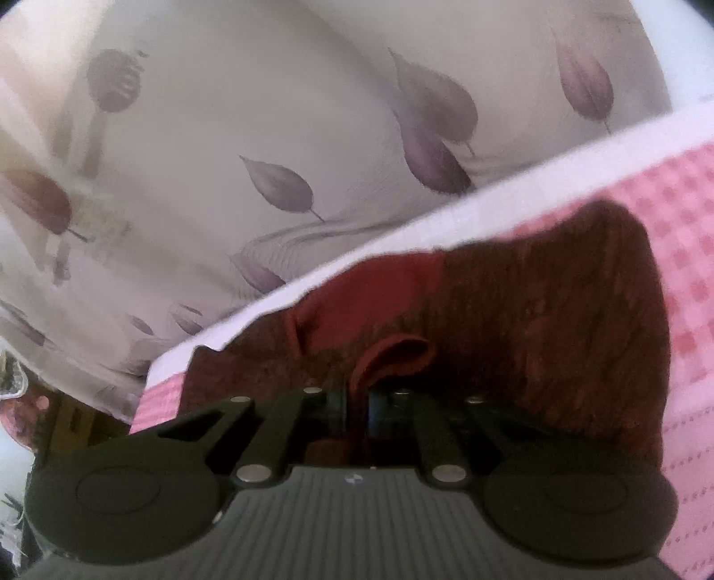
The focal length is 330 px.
| depth of pixel 300,230 | 390 mm |
| pixel 214,98 depth estimate | 258 mm |
| d(pixel 279,423, pixel 118,68) | 374 mm |
| Euclidean pixel 214,98–pixel 93,270 | 422 mm |
| estimated depth of pixel 93,270 | 467 mm |
| nearer to lens (pixel 279,423 / pixel 118,68) | pixel 279,423 |
| pixel 172,300 depth from viewpoint | 515 mm |
| pixel 171,51 distance from lens | 211 mm |
